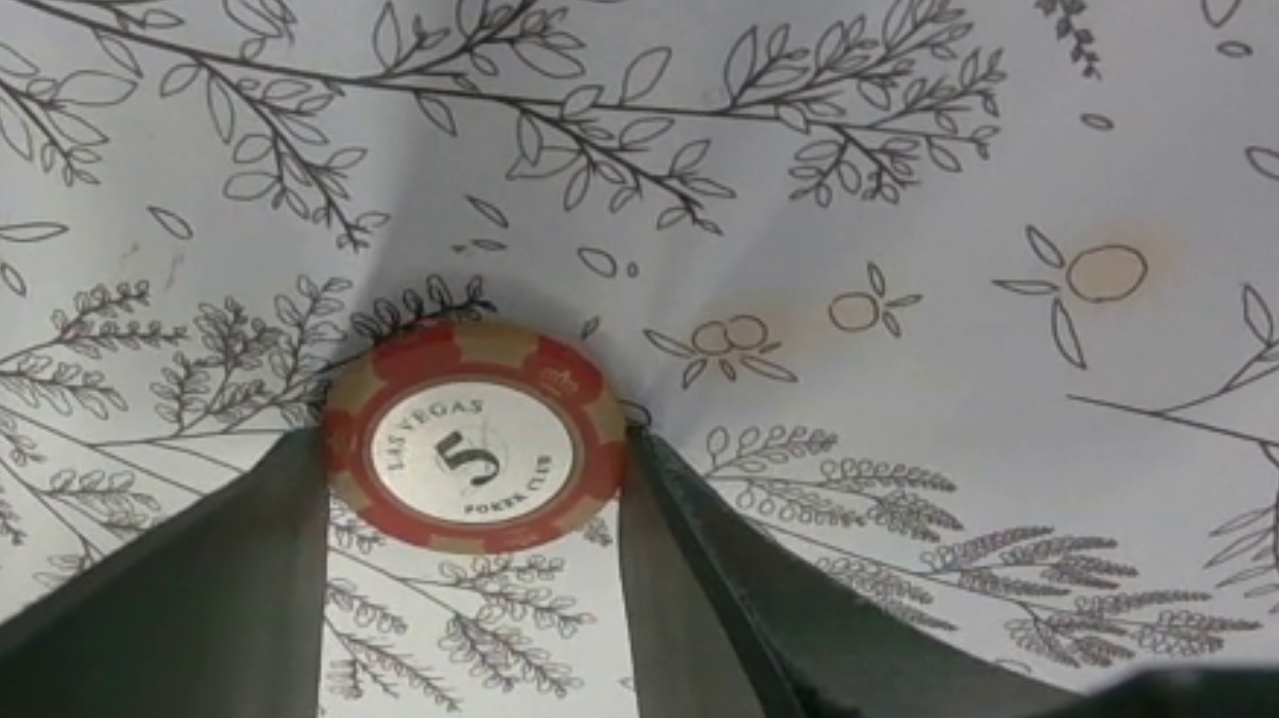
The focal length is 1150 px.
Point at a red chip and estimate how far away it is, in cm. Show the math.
Pixel: (474, 439)
Opposite edges: (325, 436), (623, 436)
Apparent size = 623 - 325 = 298 px
True size ≈ 3.8 cm
Depth = focal length * true size / apparent size = 1150 * 3.8 / 298 = 14.7 cm
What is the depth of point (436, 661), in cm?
18.4
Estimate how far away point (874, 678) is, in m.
0.073
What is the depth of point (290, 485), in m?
0.130
